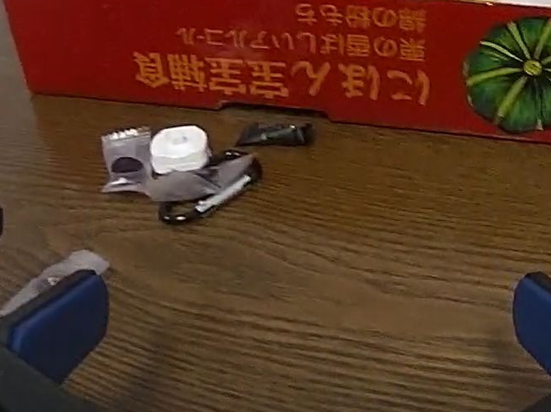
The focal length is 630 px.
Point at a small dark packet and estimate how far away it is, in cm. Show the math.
Pixel: (275, 135)
Edge pixels: (239, 135), (313, 132)
Span in pixels = √((313 - 239)² + (135 - 132)²) = 74 px
Physical span ≈ 3.6 cm
Depth = focal length · physical span / span in pixels = 630 · 3.6 / 74 = 30.6 cm
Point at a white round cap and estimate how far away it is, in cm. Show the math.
Pixel: (179, 150)
Edge pixels: (149, 153), (209, 145)
Span in pixels = √((209 - 149)² + (153 - 145)²) = 61 px
Physical span ≈ 2.9 cm
Depth = focal length · physical span / span in pixels = 630 · 2.9 / 61 = 30.0 cm
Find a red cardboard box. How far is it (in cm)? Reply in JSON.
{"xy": [311, 62], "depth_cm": 29.8}
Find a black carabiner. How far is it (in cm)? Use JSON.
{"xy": [197, 206], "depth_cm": 25.6}
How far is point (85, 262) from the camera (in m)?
0.232
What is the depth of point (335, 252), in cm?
23.8
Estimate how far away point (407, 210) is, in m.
0.257
